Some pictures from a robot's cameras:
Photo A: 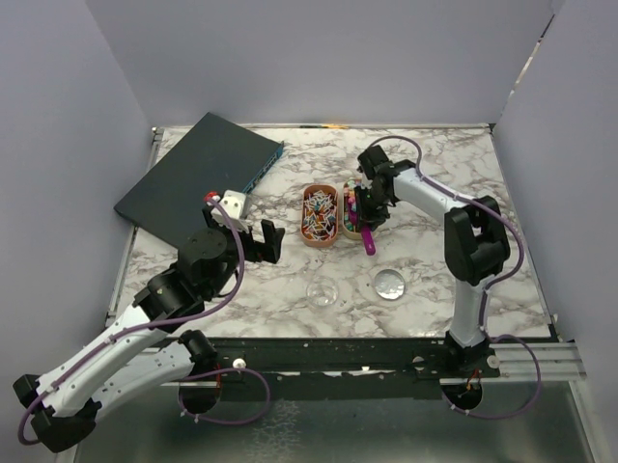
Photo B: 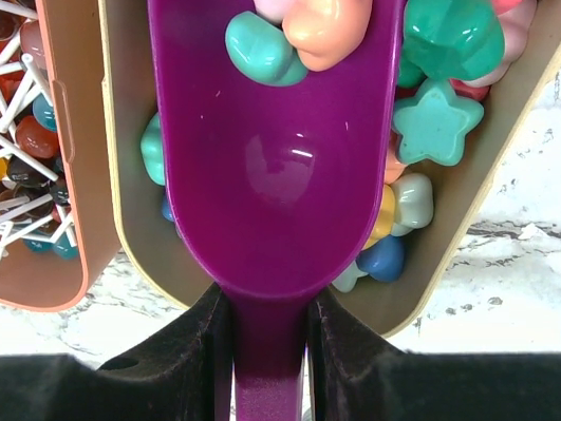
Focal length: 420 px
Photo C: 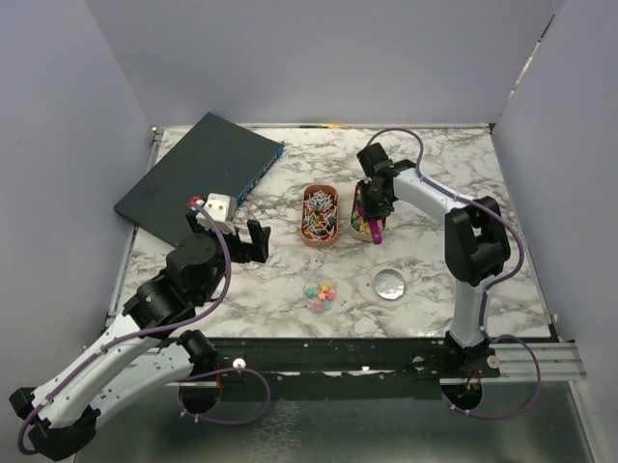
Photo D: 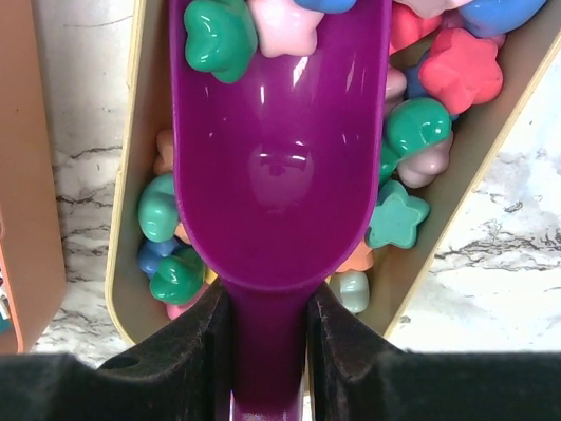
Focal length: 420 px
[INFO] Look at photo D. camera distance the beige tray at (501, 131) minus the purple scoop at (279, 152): -2.7cm
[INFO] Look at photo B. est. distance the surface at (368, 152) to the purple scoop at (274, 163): 3.2cm
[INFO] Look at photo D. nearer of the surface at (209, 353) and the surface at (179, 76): The surface at (209, 353)
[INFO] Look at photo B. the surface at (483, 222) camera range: 15.4cm
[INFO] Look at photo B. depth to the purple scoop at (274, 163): 13.3cm
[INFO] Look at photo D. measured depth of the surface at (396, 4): 11.9cm
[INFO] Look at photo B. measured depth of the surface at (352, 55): 11.2cm
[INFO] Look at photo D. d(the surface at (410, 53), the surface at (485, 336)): 14.6cm
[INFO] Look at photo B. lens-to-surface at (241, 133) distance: 13.0cm
